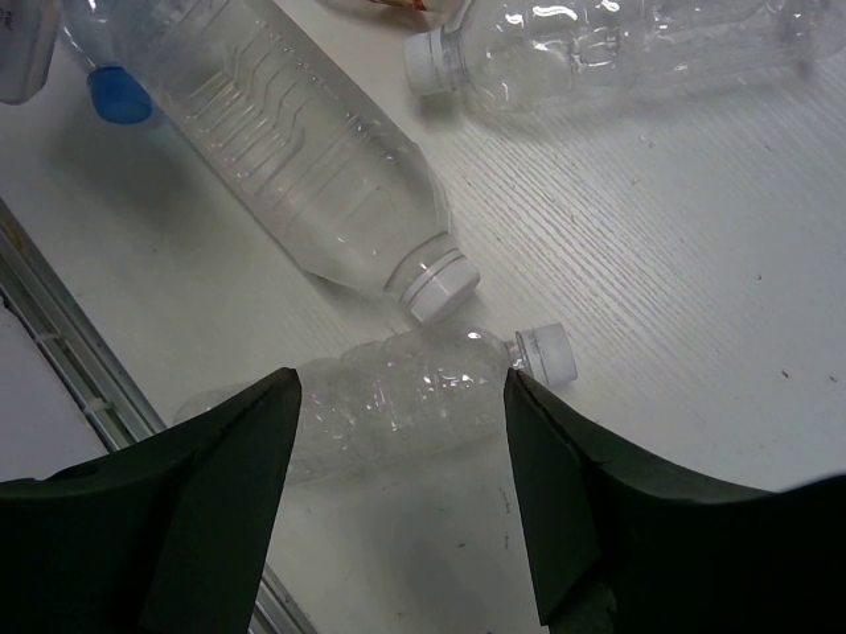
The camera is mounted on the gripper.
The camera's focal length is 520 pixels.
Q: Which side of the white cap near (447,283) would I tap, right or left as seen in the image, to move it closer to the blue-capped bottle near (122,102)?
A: right
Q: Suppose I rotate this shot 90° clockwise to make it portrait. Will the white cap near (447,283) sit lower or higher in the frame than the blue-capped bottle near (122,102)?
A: lower
